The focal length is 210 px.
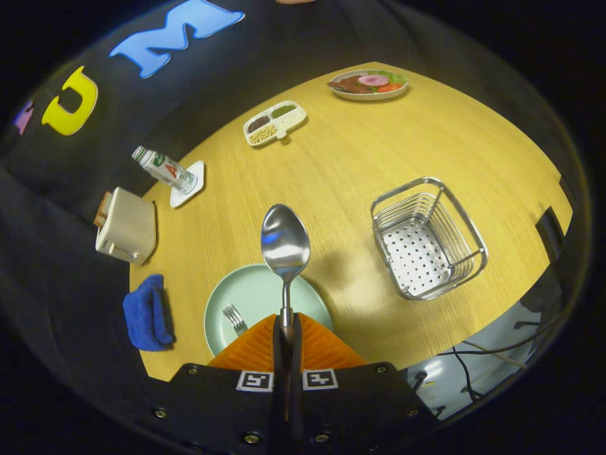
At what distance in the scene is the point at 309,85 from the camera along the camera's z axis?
523mm

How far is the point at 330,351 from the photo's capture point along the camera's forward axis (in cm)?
8.8

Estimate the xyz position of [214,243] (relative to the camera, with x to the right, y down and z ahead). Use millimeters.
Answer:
(-167, 34, 364)

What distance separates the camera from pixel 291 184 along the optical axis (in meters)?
0.35

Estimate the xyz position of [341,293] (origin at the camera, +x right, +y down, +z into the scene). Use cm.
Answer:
(4.9, 9.3, 24.1)

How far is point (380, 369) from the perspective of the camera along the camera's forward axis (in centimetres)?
6.2

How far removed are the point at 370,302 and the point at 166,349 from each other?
42.3 centimetres

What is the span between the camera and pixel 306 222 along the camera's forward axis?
1.012ft

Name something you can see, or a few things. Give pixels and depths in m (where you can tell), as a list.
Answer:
- blue cloth [148,313]: 0.284 m
- bottle [165,169]: 0.388 m
- table [359,158]: 0.326 m
- wire cutlery holder [427,237]
- divided tray [274,122]: 0.455 m
- spoon [285,243]: 0.145 m

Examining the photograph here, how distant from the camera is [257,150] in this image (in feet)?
1.46

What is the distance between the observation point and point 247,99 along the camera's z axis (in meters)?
0.50

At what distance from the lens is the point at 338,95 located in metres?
0.43

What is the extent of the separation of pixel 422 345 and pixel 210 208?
0.47 metres

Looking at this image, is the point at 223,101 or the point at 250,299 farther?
the point at 223,101

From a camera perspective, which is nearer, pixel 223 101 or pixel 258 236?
pixel 258 236

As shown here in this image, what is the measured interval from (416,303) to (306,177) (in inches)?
10.95

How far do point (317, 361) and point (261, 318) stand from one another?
20.5cm

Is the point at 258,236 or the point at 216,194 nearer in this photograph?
the point at 258,236
